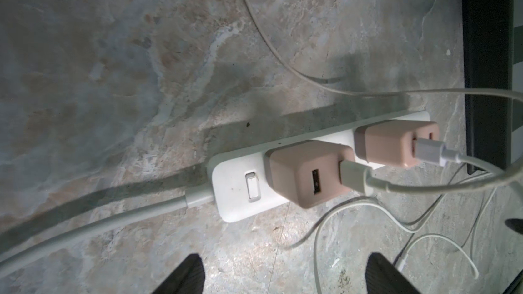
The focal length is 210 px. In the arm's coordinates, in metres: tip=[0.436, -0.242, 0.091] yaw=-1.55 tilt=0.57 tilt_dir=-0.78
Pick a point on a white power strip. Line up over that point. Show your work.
White power strip: at (244, 196)
Going straight down, the gripper lands at: (251, 217)
Gap right in the image ≈ -0.005 m
Gap up in the image ≈ 0.015 m
Image right, in the arm's axes = (cos(yaw), sin(yaw)) = (cos(-1.55), sin(-1.55)) = (0.021, -1.000)
Image up, in the arm's axes = (-sin(yaw), cos(yaw)) = (1.000, 0.021)
Move = gap right × image right + gap up × image up = -0.005 × (0.021, -1.000) + 0.015 × (1.000, 0.021) = (0.015, 0.005) m
Target = tip + move = (0.436, -0.242) + (0.015, 0.005) = (0.451, -0.237) m
Length of the move = √(0.015² + 0.005²) = 0.016 m
Already lined up (within 0.02 m)? 0.016 < 0.02, so yes
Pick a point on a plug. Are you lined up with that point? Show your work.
Plug: at (301, 166)
Going straight down, the gripper lands at: (251, 217)
Gap right in the image ≈ 0.015 m
Gap up in the image ≈ 0.039 m
Image right, in the arm's axes = (cos(yaw), sin(yaw)) = (cos(-1.55), sin(-1.55)) = (0.021, -1.000)
Image up, in the arm's axes = (-sin(yaw), cos(yaw)) = (1.000, 0.021)
Move = gap right × image right + gap up × image up = 0.015 × (0.021, -1.000) + 0.039 × (1.000, 0.021) = (0.039, -0.014) m
Target = tip + move = (0.436, -0.242) + (0.039, -0.014) = (0.475, -0.256) m
Length of the move = √(0.039² + (-0.014)²) = 0.041 m
Lined up (within 0.02 m)? 0.041 ≥ 0.02, so no
